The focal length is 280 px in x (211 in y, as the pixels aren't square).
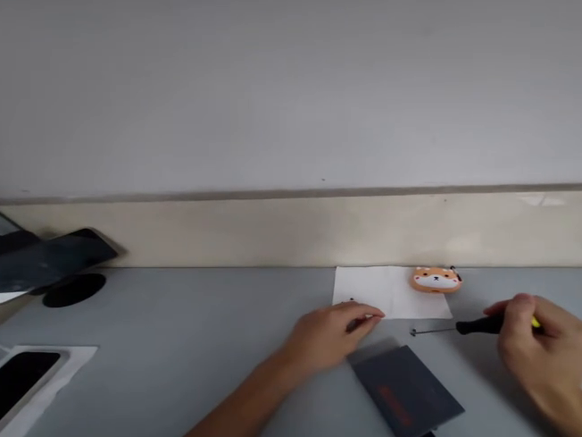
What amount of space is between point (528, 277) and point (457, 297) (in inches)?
5.12

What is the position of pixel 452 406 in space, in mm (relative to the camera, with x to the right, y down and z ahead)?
(156, 242, 223)

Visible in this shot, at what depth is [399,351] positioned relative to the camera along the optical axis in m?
0.296

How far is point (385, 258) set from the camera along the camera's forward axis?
41.9 centimetres

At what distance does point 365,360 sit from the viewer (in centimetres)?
30.0

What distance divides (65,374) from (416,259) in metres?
0.515

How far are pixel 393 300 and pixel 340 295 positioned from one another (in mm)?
79

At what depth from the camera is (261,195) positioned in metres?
0.411

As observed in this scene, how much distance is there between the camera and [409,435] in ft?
0.713

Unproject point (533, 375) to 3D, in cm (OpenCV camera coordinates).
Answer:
(20.7, 17.7, 19.0)

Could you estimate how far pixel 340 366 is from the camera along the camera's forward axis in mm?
301

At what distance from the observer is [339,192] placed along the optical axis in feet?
1.246

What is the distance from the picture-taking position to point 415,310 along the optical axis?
13.85 inches

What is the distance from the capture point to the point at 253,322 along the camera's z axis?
0.406 m

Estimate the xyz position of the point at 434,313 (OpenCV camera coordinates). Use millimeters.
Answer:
(198, 174, 343)
